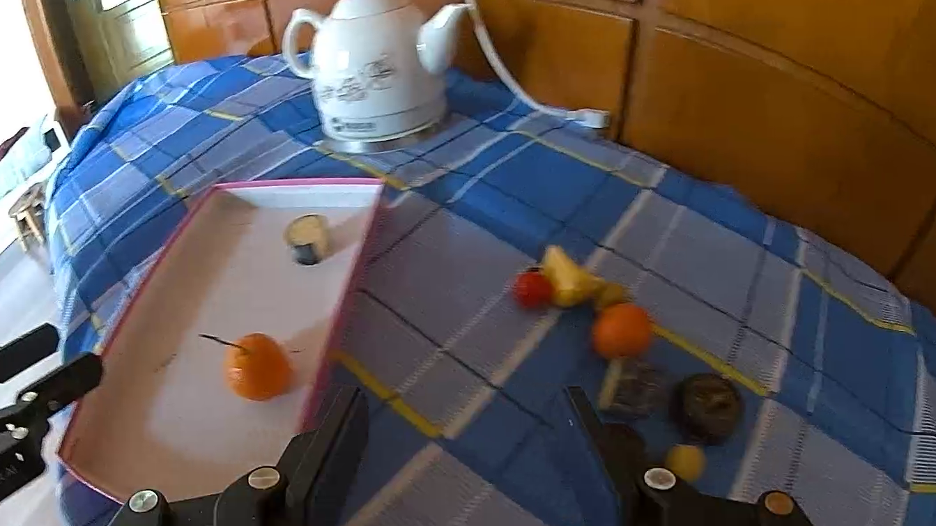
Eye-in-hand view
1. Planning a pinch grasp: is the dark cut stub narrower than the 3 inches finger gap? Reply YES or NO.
YES.
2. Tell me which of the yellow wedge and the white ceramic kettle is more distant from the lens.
The white ceramic kettle.
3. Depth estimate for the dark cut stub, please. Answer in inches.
Approx. 12.4 inches.
